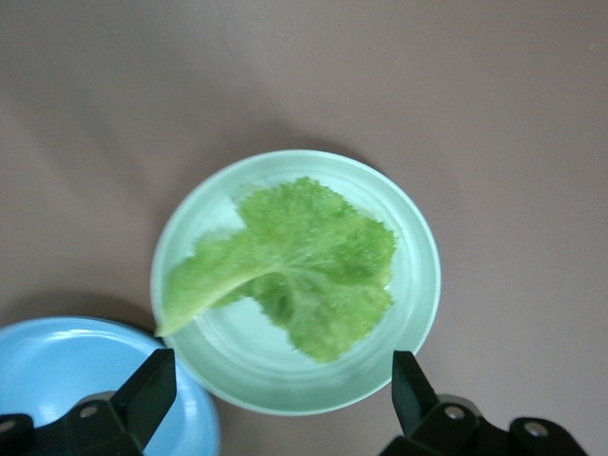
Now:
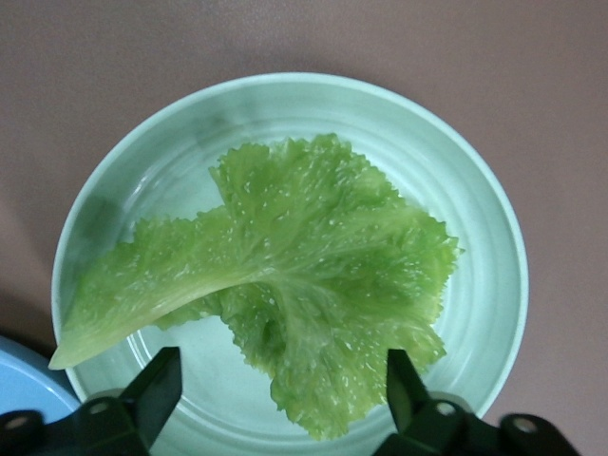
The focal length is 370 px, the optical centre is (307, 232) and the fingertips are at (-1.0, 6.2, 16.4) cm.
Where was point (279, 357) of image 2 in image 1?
[290, 317]
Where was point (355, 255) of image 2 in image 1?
[329, 249]
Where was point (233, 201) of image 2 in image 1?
[251, 226]
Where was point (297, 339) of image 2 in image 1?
[299, 304]
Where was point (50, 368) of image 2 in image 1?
[156, 336]
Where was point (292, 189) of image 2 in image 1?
[286, 213]
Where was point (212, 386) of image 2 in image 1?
[251, 342]
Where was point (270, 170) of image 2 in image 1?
[271, 204]
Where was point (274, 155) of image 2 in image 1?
[272, 194]
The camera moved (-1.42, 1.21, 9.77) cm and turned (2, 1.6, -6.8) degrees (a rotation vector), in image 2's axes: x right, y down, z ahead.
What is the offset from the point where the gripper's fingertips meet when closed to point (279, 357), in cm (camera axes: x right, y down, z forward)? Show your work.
Match in image 1: (290, 317)
Lens distortion: small
Without the rotation = (290, 317) rotated by (-2, -1.6, 6.8) degrees = (269, 328)
Shift in y = 328 − 357 = -29 px
Pixels from centre = 328 − 232 = 96 px
Depth = (focal length × move down − pixels from centre × move ahead) / shift = (370 × 1.21 − 96 × 9.77) / (-29) = (447.7 − 937.92) / (-29) = -490.22 / (-29) = 16.9 cm
Right of the camera = (x − centre x) × depth / focal length = (279 − 307) × 16.9 / 370 = -1.3 cm
Down from the camera = (y − centre y) × depth / focal length = (357 − 232) × 16.9 / 370 = 5.7 cm
Offset = (right, down, depth) − fingertips = (-1.3, 5.7, 16.9) − (-1.0, 6.2, 16.4) = (-0.3, -0.5, 0.5) cm
Is that point where the fingertips would close? maybe
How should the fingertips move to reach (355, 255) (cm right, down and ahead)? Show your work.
Match in image 1: (329, 249)
Lens distortion: small
Without the rotation = (329, 249) rotated by (-2, -1.6, 6.8) degrees = (316, 264)
Shift in x = 316 − 355 = -39 px
Pixels from centre = 316 − 307 = 9 px
Depth = (focal length × move right − pixels from centre × move ahead) / shift = (370 × (-1.42) − 9 × 9.77) / (-39) = (-525.4 − 87.93) / (-39) = -613.33 / (-39) = 15.7 cm
Right of the camera = (x − centre x) × depth / focal length = (355 − 307) × 15.7 / 370 = 2.0 cm
Down from the camera = (y − centre y) × depth / focal length = (255 − 232) × 15.7 / 370 = 1.0 cm
Offset = (right, down, depth) − fingertips = (2.0, 1.0, 15.7) − (-1.0, 6.2, 16.4) = (3.0, -5.2, -0.7) cm
Is that point where the fingertips would close? no
